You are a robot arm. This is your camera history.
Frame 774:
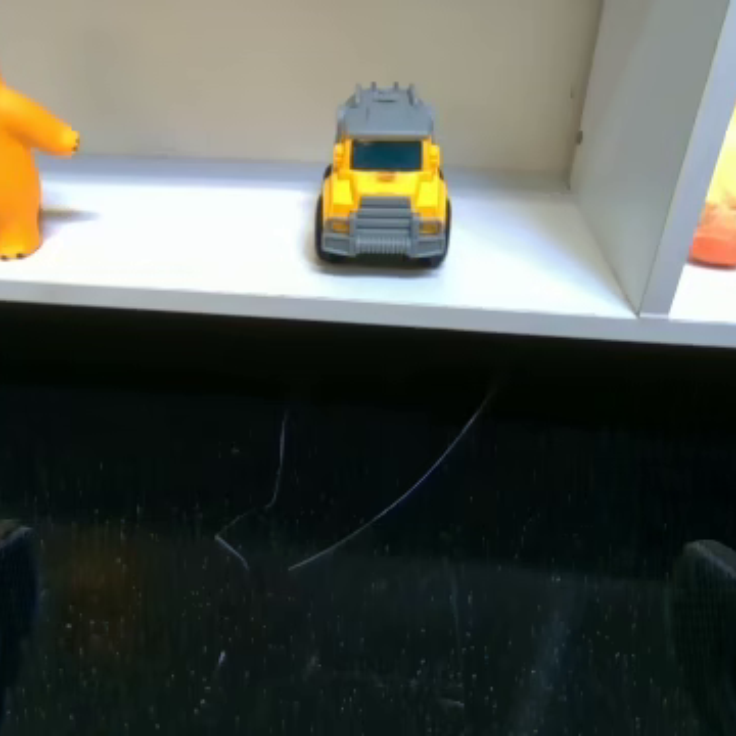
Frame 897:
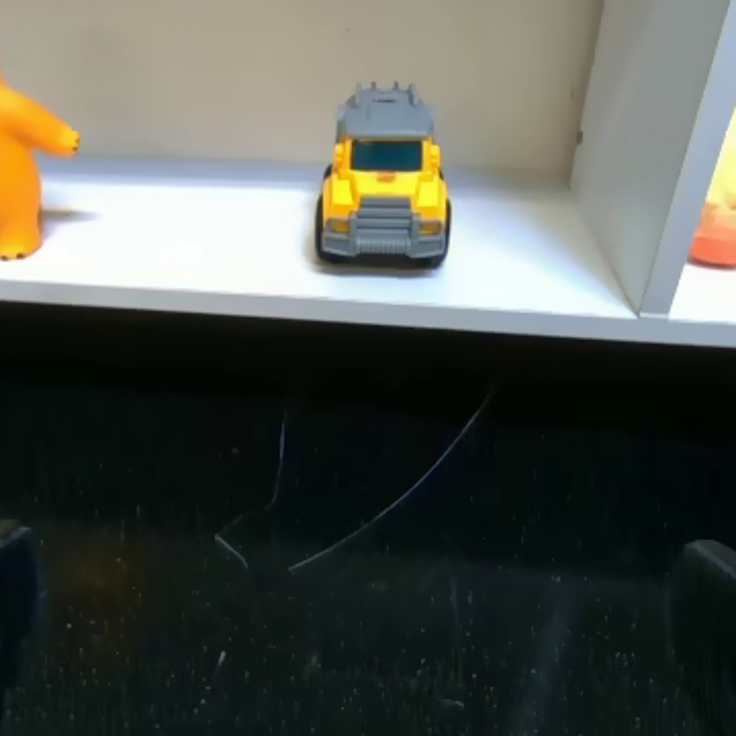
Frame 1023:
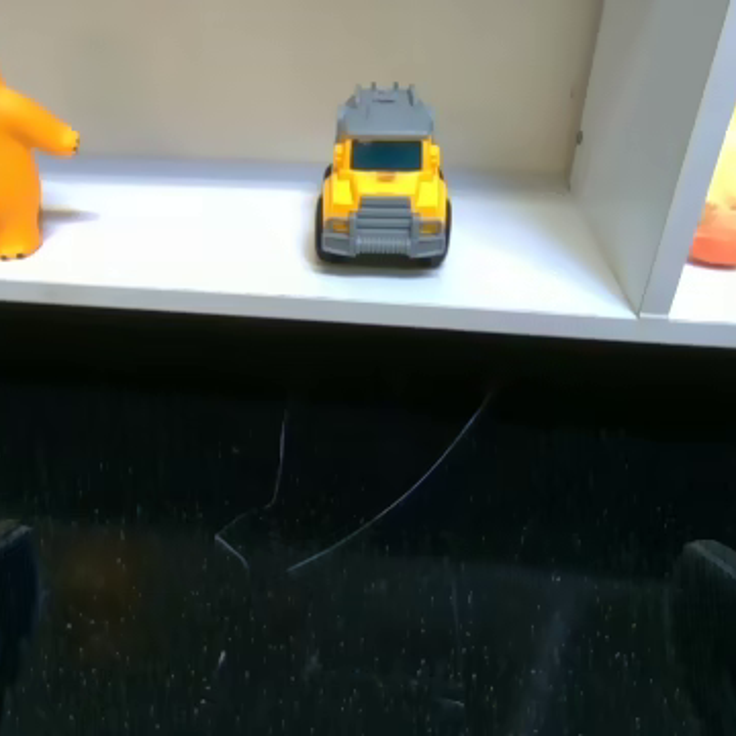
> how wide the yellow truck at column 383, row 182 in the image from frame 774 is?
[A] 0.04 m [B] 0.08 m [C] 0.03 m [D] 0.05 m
D
